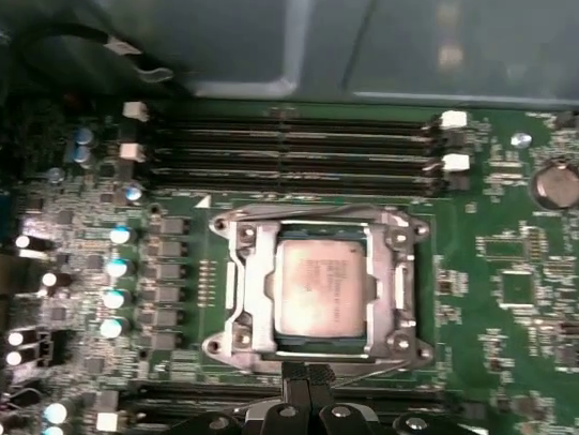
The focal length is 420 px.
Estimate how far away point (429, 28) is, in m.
0.15
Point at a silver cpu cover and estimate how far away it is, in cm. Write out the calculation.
Pixel: (314, 288)
Endpoints: (226, 290), (413, 290)
Size in the image = 413 − 226 = 187 px
Actual size ≈ 8.5 cm
Depth = focal length × actual size ÷ size in the image = 420 × 8.5 ÷ 187 = 19.1 cm
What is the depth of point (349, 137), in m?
0.21
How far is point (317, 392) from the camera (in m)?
0.12
